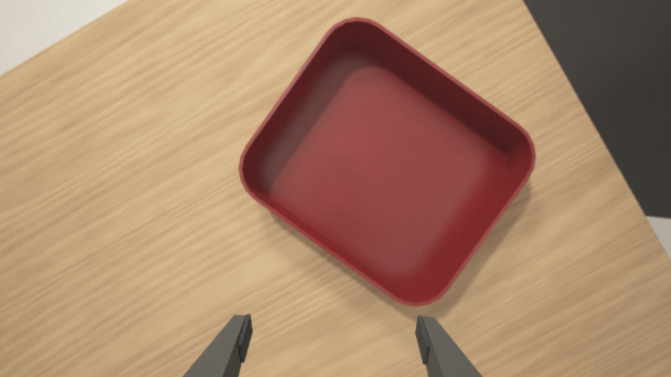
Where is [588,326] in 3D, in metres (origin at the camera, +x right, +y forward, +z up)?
(0.293, 0.399, -0.160)

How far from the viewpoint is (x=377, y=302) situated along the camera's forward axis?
1.311 ft

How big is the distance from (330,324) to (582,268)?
0.298 metres

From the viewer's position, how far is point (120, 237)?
39.9 centimetres

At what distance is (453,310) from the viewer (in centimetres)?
39.9

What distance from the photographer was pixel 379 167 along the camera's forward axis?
0.394m

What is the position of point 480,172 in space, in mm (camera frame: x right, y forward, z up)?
(166, 394, 18)

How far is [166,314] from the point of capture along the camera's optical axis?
1.314 feet

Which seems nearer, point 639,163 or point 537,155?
point 537,155

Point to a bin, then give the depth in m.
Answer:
(386, 161), 0.394 m

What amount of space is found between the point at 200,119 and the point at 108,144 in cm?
11.0

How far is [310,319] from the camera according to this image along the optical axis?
0.400 meters

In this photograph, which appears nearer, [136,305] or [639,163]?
[136,305]

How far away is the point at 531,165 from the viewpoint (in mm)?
341

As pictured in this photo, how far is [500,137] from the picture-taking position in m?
0.384

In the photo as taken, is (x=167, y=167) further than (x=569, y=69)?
No

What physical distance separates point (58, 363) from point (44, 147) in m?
0.253

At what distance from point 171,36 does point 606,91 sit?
79.4 centimetres
